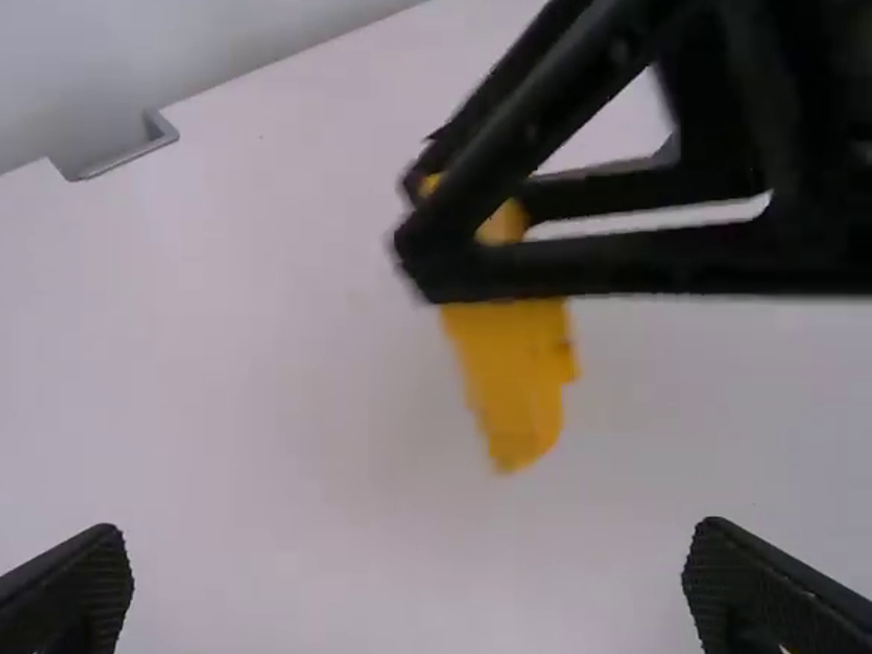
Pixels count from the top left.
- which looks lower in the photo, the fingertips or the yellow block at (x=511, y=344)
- the fingertips
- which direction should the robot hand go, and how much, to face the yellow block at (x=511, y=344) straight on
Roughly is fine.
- 2 cm to the right and 2 cm up
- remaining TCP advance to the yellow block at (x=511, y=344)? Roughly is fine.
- 4 cm
